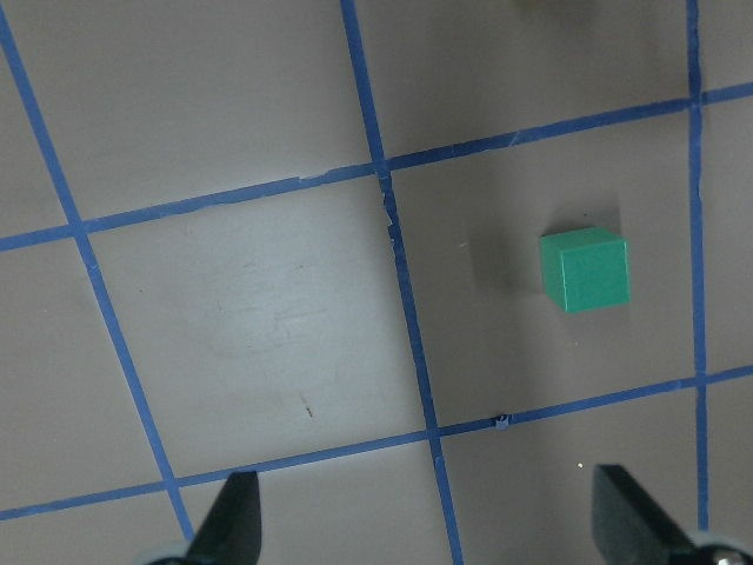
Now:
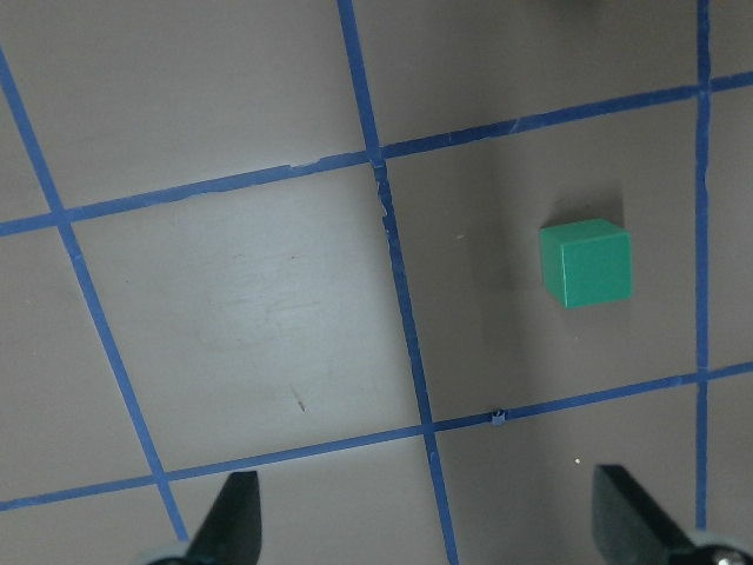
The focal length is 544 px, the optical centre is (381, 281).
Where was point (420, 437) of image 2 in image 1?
[425, 442]
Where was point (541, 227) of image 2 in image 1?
[541, 236]
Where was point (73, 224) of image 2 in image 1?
[90, 235]
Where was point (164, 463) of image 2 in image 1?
[174, 469]
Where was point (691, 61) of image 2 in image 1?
[682, 76]
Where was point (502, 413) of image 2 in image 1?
[506, 418]
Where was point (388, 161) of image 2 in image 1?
[393, 173]
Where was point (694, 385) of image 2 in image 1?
[693, 389]
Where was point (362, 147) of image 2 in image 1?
[369, 159]
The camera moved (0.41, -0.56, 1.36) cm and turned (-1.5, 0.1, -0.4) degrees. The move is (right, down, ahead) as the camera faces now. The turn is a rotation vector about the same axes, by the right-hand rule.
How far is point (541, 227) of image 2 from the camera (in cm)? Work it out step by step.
Match in image 1: (541, 236)
Lens distortion: small
Corrected for the turn = (541, 236) rotated by (1.5, -0.1, 0.4) degrees = (541, 223)
Shift in y = 223 - 227 = -4 px, too small to triangulate
Depth: about 42.2 cm
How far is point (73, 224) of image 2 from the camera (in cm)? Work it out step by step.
Match in image 1: (90, 235)
Lens distortion: small
Corrected for the turn = (90, 235) rotated by (1.5, -0.1, 0.4) degrees = (88, 219)
Shift in x = 88 - 73 = 15 px
Pixels from centre = 88 - 381 = -293 px
Depth = (focal length * move right - pixels from centre * move ahead) / shift = (544 * 0.41 - (-293) * 1.36) / 15 = (223.04 - (-398.48)) / 15 = 621.52 / 15 = 41.4 cm
